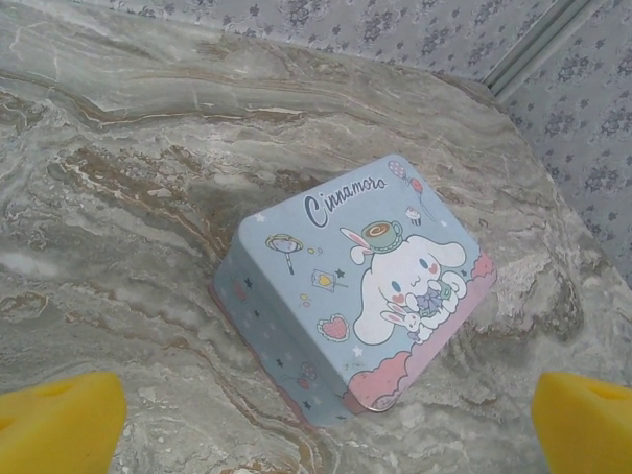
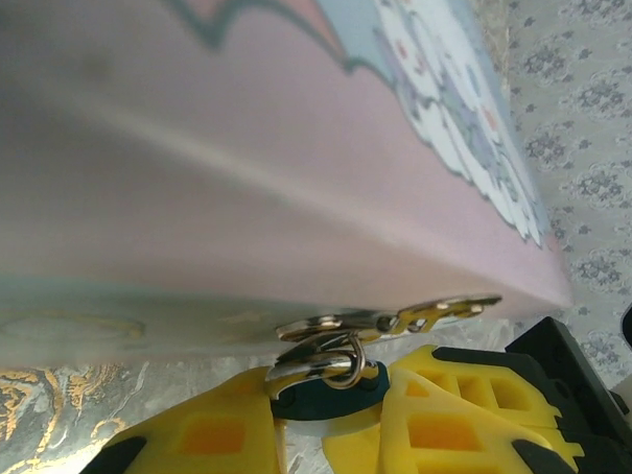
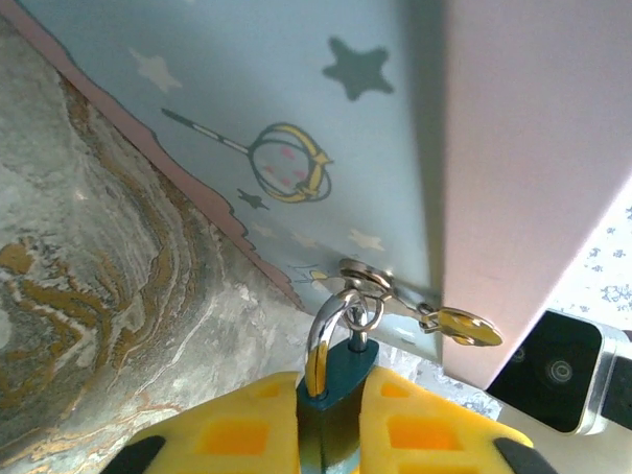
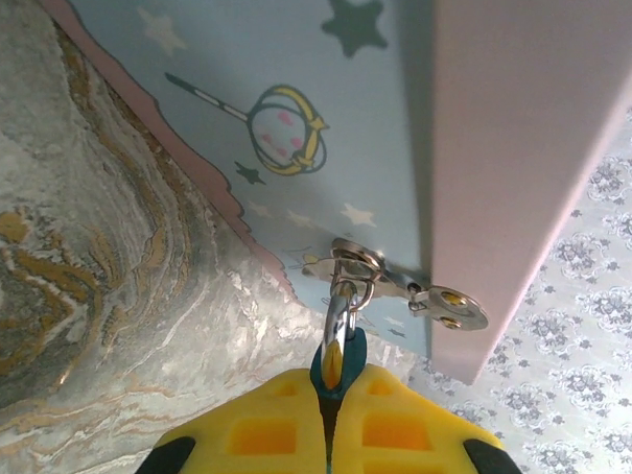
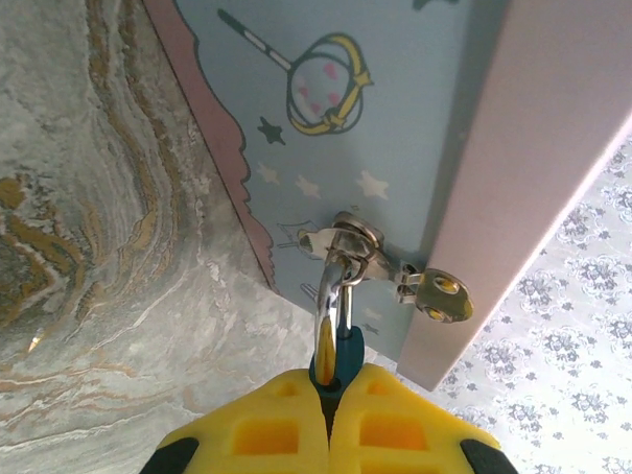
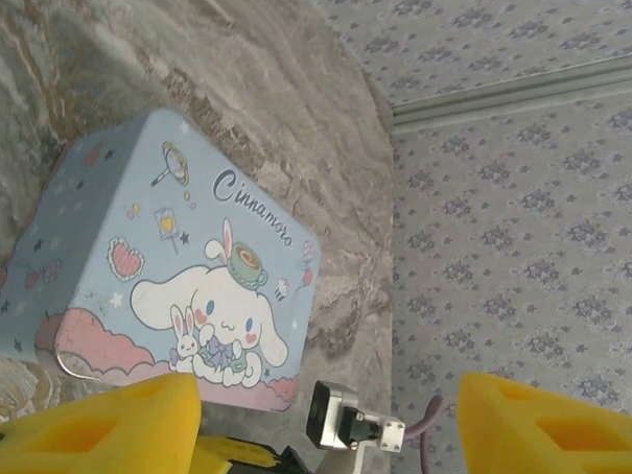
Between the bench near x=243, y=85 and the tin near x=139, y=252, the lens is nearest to the tin.
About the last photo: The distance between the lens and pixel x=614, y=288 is 59 centimeters.
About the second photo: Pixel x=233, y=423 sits 7 centimeters from the camera.
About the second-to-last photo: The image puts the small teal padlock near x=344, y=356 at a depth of 9 centimeters.
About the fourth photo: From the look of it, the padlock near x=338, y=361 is 8 centimeters from the camera.
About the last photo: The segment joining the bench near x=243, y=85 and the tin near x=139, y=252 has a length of 24 centimeters.
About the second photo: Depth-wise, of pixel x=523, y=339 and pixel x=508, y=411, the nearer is pixel x=508, y=411.
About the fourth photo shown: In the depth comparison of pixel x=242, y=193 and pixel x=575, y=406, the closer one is pixel x=242, y=193.
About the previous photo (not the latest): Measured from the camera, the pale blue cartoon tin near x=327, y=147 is 7 centimeters away.
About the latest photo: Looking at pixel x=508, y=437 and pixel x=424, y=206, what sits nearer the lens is pixel x=508, y=437.
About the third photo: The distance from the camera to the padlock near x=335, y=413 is 8 centimeters.
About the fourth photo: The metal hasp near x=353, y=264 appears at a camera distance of 8 centimeters.
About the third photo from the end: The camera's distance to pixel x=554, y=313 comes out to 59 centimeters.
